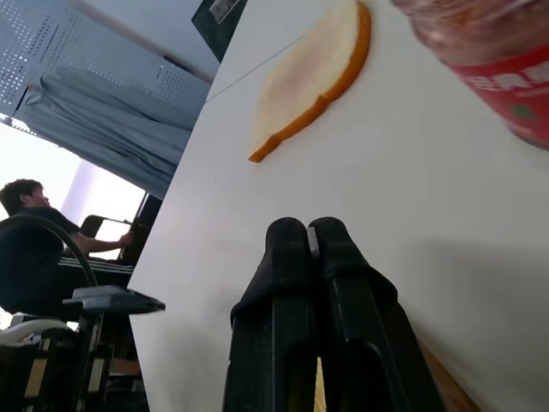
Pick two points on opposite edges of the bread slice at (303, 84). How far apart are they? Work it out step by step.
Physical size ≈ 14.0 cm
Edge pixels: (253, 136), (370, 17)
Size in pixels = √((370 - 253)² + (136 - 17)²) = 167 px
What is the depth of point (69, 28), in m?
1.209
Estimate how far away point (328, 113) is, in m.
0.248
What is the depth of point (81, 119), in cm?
119.0
